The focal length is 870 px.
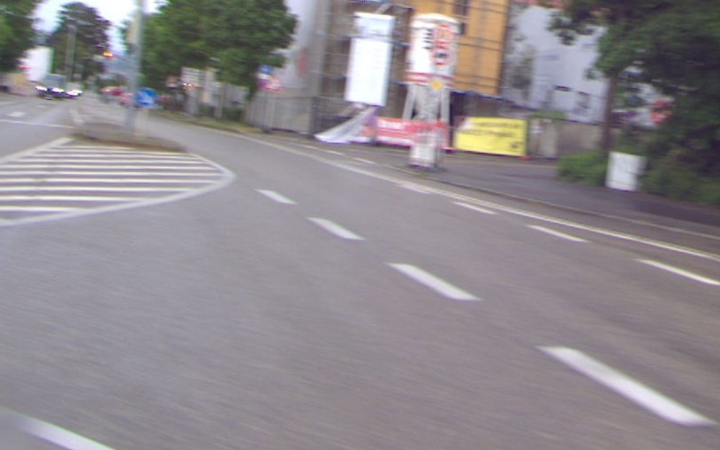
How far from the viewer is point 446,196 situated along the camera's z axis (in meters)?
18.6

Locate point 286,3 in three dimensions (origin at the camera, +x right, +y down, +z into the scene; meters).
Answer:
(-3.81, -11.22, 46.45)

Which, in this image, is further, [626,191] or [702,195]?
[626,191]

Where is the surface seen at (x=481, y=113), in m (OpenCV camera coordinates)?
(7.10, -6.22, 50.12)

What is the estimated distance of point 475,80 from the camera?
47.7m

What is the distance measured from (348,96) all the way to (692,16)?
26.0 metres

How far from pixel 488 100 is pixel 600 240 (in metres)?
37.3

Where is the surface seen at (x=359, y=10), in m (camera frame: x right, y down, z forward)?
(-0.02, -11.28, 47.60)

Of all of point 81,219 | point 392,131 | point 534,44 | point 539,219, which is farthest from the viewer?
point 534,44

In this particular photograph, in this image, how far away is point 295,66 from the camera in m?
50.6

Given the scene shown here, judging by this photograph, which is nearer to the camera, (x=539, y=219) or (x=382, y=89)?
(x=539, y=219)

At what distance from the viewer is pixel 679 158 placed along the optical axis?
22.8m

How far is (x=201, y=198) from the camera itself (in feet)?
42.0

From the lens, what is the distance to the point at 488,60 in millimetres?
47799

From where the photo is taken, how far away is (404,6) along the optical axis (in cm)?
4714

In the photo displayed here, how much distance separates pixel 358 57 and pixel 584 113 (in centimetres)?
1538

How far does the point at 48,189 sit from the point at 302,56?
127 ft

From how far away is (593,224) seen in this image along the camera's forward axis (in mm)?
16072

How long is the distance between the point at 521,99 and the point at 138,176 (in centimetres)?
3749

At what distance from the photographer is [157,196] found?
12.4 m

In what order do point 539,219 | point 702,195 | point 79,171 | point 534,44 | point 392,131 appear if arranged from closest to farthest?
point 79,171 < point 539,219 < point 702,195 < point 392,131 < point 534,44

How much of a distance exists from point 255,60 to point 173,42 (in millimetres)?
17546

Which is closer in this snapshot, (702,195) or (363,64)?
(702,195)
